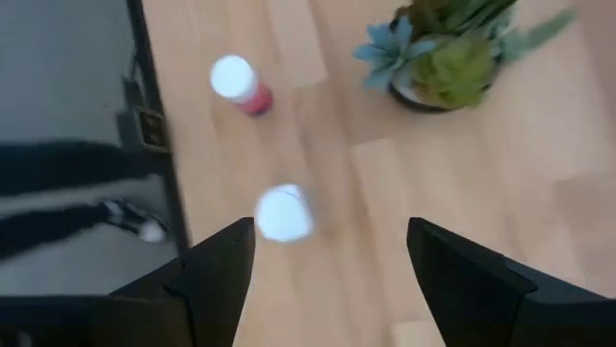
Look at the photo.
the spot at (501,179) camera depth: 0.312 meters.
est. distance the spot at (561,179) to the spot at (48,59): 0.615 meters.
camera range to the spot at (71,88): 0.396 meters.
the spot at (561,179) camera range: 0.304 meters.
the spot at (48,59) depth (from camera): 0.403 meters.
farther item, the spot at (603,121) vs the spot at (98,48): The spot at (98,48).
